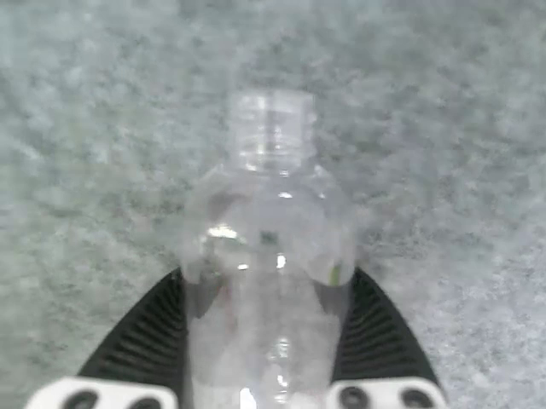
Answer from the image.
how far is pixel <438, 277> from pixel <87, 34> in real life 119 mm.
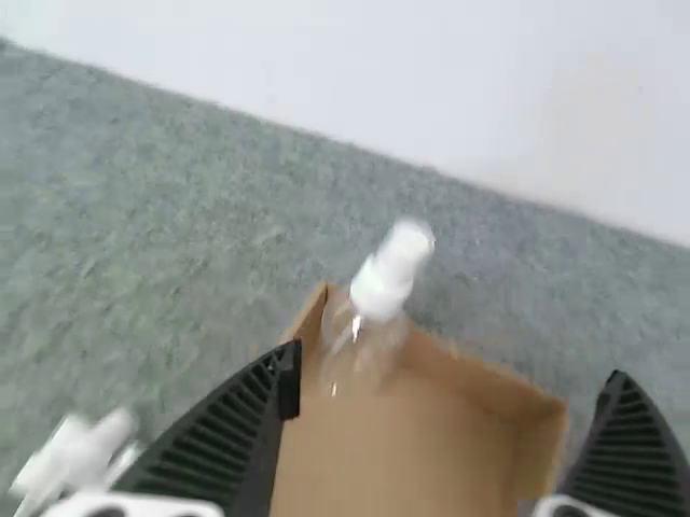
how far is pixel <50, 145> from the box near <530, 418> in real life 478 mm.
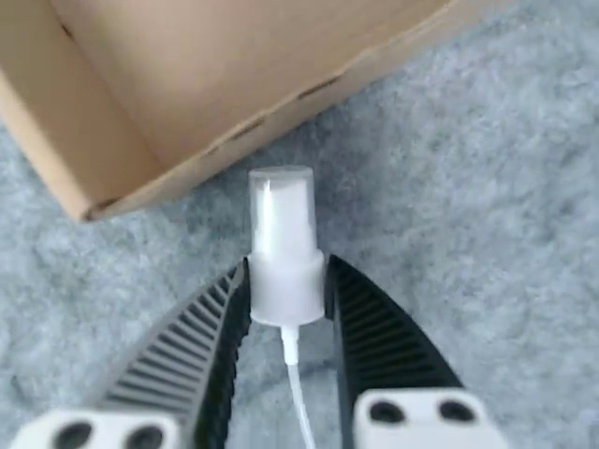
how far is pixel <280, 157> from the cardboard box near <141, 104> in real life 50 mm.
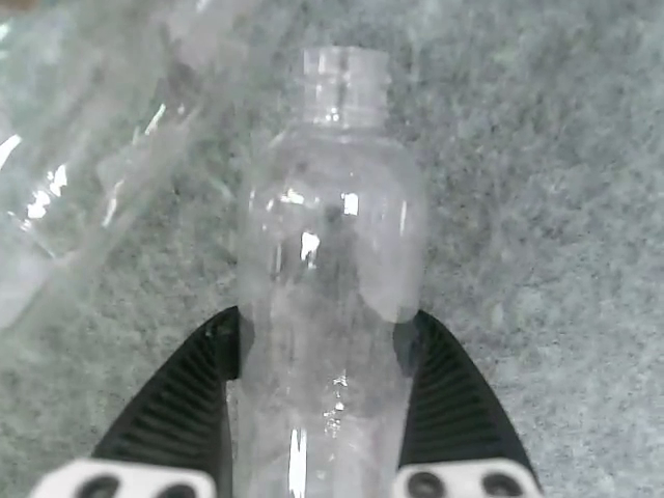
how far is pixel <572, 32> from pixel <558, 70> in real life 9 mm.
